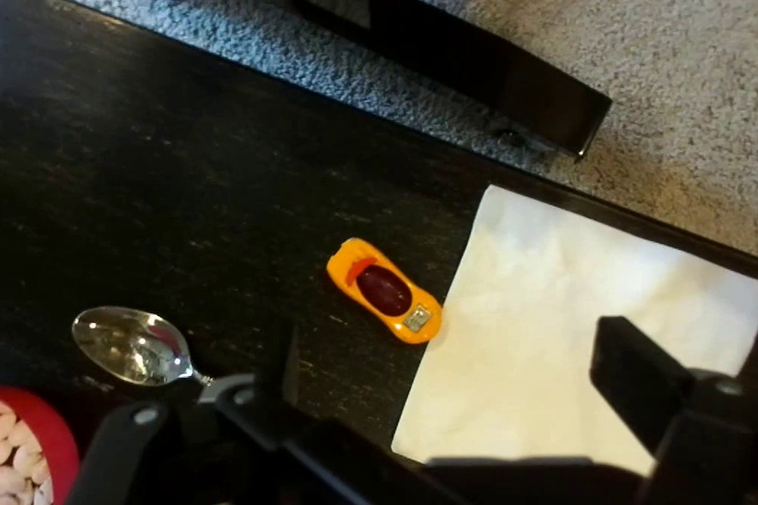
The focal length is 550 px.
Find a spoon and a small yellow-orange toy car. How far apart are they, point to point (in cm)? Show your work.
Spoon: at (126, 339), depth ≈ 31.8 cm
Small yellow-orange toy car: at (367, 277), depth ≈ 30.6 cm
Gap in the image plane ≈ 14.3 cm
Depth gap = 31.8 − 30.6 = 1.2 cm
Straight-line distance = √(gap in the image plane² + depth gap²) = √(14.3² + 1.2²) = 14.4 cm
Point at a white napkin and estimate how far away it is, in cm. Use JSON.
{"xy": [505, 401], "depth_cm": 31.9}
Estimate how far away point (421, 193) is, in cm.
31.8
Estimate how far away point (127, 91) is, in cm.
33.3
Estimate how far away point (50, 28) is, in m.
0.34
